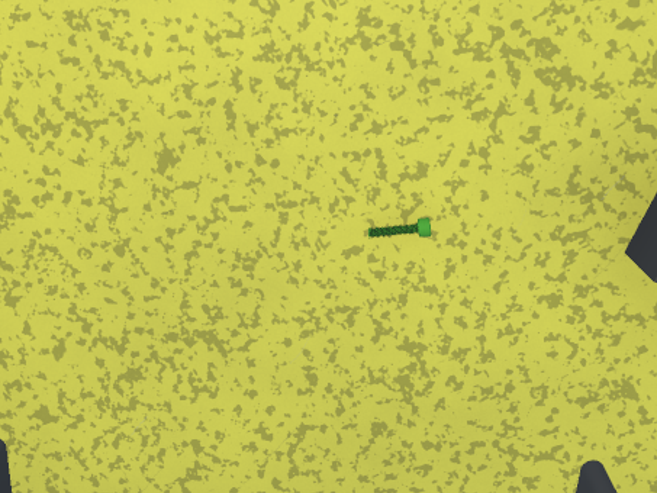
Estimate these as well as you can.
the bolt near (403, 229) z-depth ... 26.7 centimeters
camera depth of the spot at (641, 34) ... 25.1 centimeters
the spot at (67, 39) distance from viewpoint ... 26.1 centimeters
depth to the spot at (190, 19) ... 25.7 centimeters
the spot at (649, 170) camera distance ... 26.2 centimeters
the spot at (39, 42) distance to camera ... 26.2 centimeters
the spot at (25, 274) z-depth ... 28.4 centimeters
